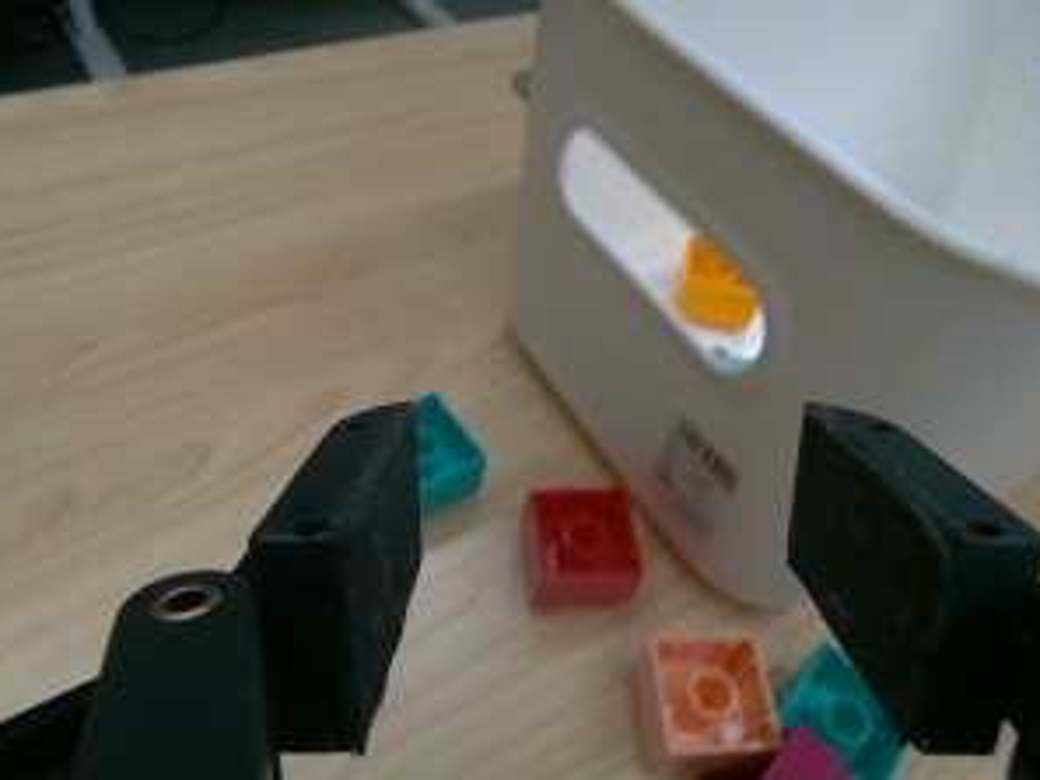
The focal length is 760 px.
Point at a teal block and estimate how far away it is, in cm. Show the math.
Location: (453, 459)
Opposite edges: (451, 407), (451, 505)
Apparent size = 505 - 407 = 98 px
True size ≈ 3.2 cm
Depth = focal length * true size / apparent size = 760 * 3.2 / 98 = 24.8 cm
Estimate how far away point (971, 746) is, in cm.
7.3
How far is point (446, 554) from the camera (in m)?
0.244
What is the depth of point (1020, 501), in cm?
29.3
